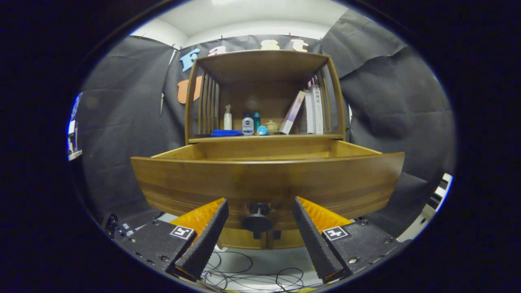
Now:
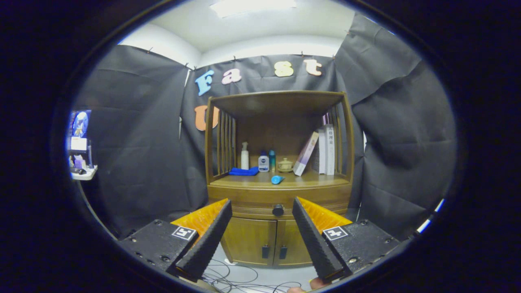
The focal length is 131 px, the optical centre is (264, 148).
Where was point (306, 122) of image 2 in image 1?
[291, 87]
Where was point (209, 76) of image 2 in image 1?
[194, 54]
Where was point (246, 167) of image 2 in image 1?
[229, 129]
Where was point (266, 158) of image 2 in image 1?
[250, 119]
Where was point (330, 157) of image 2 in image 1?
[318, 116]
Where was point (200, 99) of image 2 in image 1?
[183, 75]
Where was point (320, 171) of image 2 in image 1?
[309, 130]
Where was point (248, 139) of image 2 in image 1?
[231, 103]
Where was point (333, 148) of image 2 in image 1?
[321, 107]
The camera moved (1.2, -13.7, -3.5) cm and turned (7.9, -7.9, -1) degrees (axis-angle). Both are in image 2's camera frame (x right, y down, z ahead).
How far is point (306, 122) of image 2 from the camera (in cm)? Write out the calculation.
In image 1: (291, 87)
Lens distortion: too large to triangulate
Depth ≈ 76.4 cm
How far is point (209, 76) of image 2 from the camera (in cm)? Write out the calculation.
In image 1: (194, 54)
Lens distortion: too large to triangulate
Depth ≈ 121.5 cm
